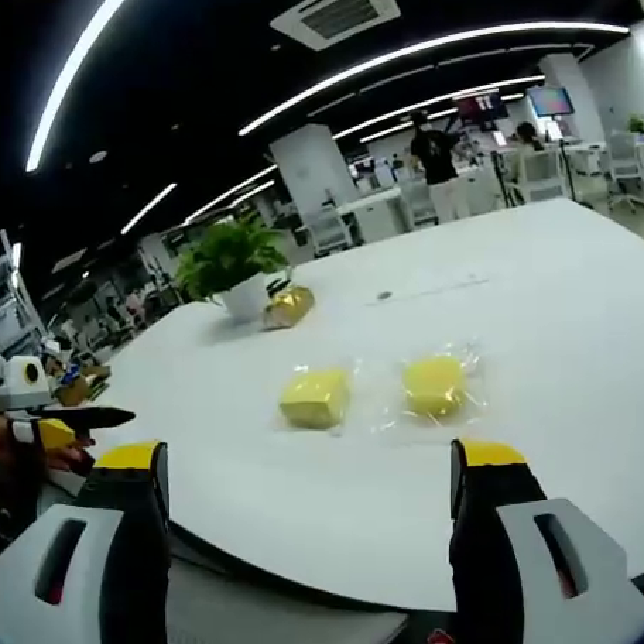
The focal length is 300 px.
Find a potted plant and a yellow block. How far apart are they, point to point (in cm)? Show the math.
Potted plant: pixel (226, 266), depth ≈ 80.7 cm
Yellow block: pixel (317, 396), depth ≈ 38.4 cm
Difference in the image plane ≈ 34.2 cm
Depth difference = 80.7 - 38.4 = 42.3 cm
Total distance = sqrt(difference in the image plane^2 + depth difference^2) = sqrt(34.2^2 + 42.3^2) = 54.4 cm
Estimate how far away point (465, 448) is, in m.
0.09
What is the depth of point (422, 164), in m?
2.51
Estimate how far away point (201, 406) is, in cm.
57.7
